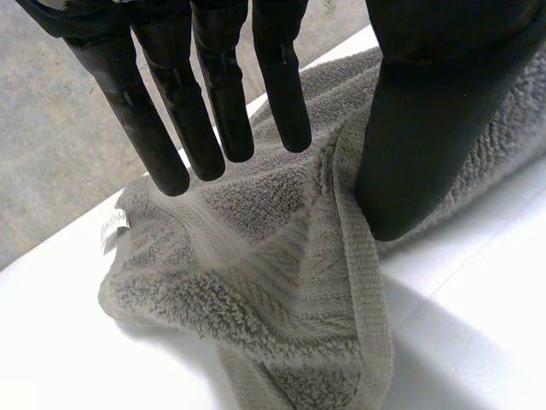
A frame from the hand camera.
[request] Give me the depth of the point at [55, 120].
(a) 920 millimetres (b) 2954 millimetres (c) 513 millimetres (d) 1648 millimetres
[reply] c
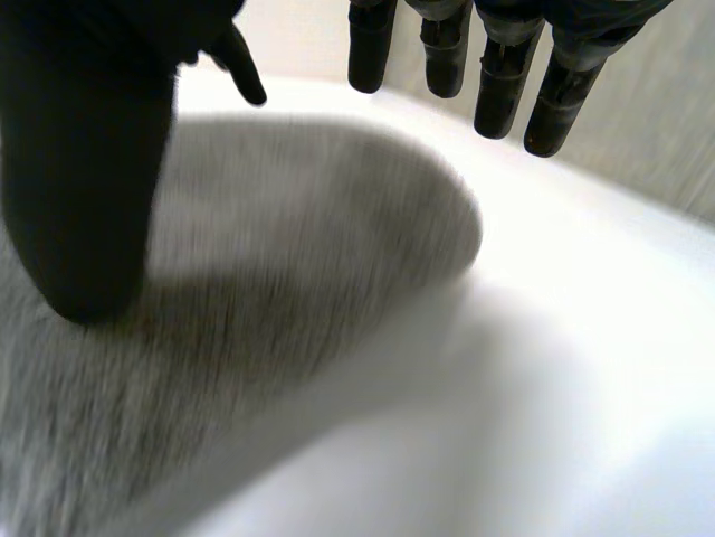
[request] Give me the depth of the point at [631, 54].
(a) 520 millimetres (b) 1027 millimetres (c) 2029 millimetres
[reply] a
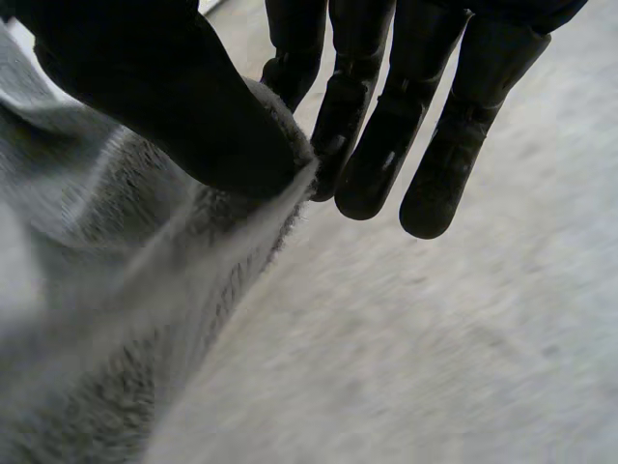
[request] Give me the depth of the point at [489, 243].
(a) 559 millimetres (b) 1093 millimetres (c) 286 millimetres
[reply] a
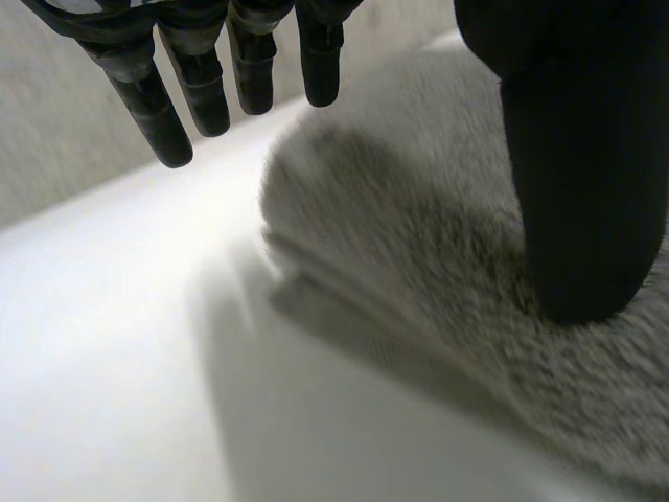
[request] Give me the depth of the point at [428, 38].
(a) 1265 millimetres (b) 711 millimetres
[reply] b
